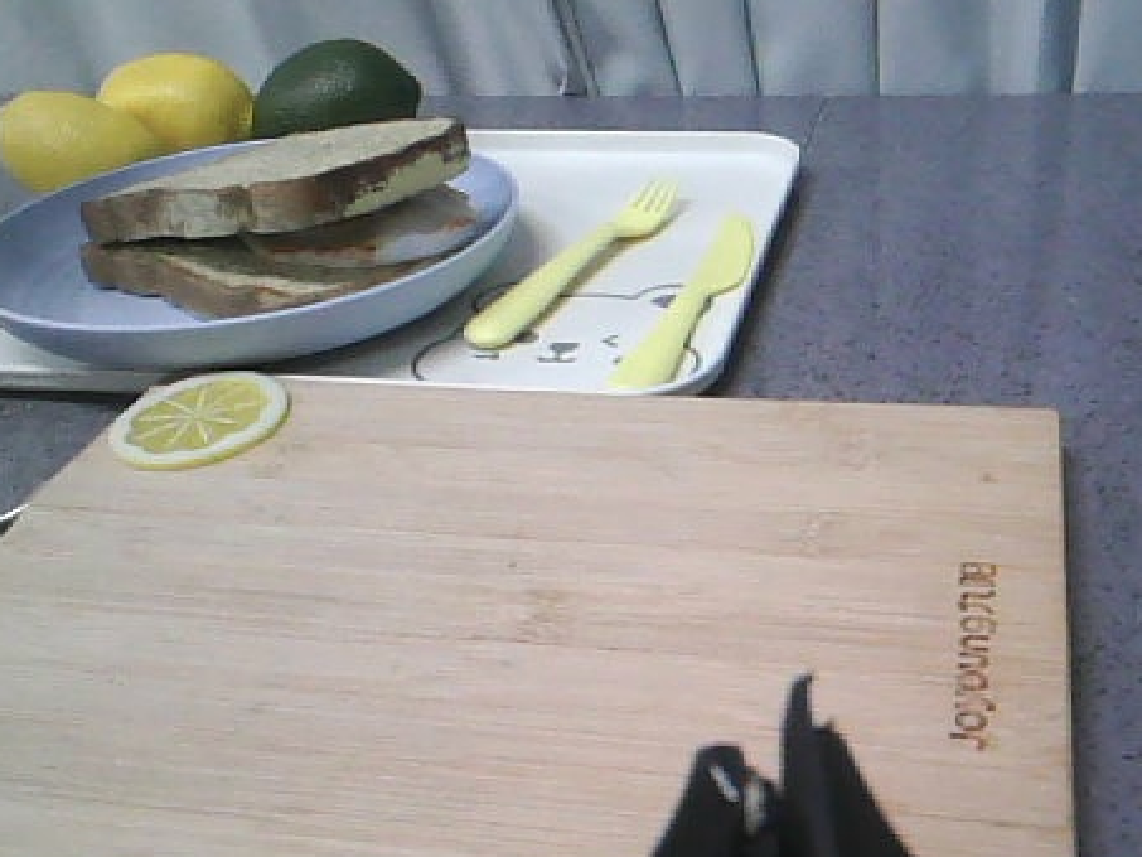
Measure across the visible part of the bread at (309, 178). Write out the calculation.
Physical size ≈ 16.4 cm
Opposite edges: (90, 231), (467, 141)
Apparent size = √((467 - 90)² + (231 - 141)²) = 388 px
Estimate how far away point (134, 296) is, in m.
0.53
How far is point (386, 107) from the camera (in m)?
0.63
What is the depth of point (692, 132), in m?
0.65
